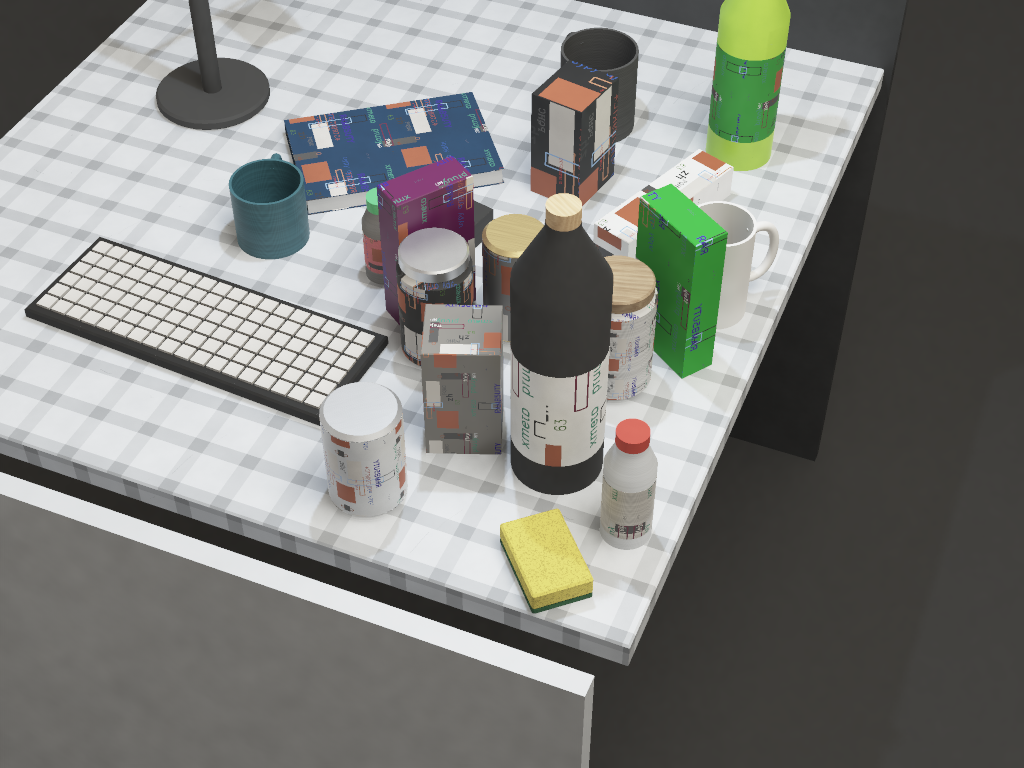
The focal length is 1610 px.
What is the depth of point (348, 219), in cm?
178.5
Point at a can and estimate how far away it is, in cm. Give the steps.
Position in the image: (364, 448)
Edge pixels: (358, 382), (368, 516)
Apparent size = √((368 − 358)² + (516 − 382)²) = 134 px
Physical size ≈ 12.6 cm
Depth = focal length × physical size ÷ apparent size = 1610 × 12.6 ÷ 134 = 151.4 cm
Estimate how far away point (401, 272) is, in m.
1.550
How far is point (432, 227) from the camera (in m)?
1.585
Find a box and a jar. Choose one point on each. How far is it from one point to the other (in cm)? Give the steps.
Box: pixel (463, 378), depth ≈ 146.4 cm
Jar: pixel (430, 280), depth ≈ 153.1 cm
Difference across the image ≈ 9.9 cm
Depth difference = 153.1 − 146.4 = 6.7 cm
Distance = √(difference across the image² + depth difference²) = √(9.9² + 6.7²) = 12.0 cm
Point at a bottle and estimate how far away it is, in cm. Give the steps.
Position in the image: (559, 354)
Edge pixels: (510, 344), (609, 344)
Apparent size = 609 − 510 = 99 px
Physical size ≈ 8.6 cm
Depth = focal length × physical size ÷ apparent size = 1610 × 8.6 ÷ 99 = 139.9 cm
